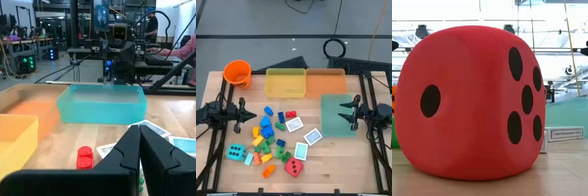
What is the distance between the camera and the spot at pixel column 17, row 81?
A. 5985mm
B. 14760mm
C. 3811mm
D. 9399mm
C.
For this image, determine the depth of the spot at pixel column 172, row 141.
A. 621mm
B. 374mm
B.
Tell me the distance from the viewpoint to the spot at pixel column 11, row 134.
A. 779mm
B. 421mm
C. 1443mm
B.
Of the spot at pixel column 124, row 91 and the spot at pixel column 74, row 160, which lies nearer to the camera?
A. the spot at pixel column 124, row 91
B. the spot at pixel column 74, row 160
B.
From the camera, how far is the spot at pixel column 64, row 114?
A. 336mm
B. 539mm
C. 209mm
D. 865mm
B.
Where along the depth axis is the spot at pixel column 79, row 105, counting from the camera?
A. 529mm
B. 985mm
A.
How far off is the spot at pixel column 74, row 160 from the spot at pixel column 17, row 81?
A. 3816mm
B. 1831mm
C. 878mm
A.
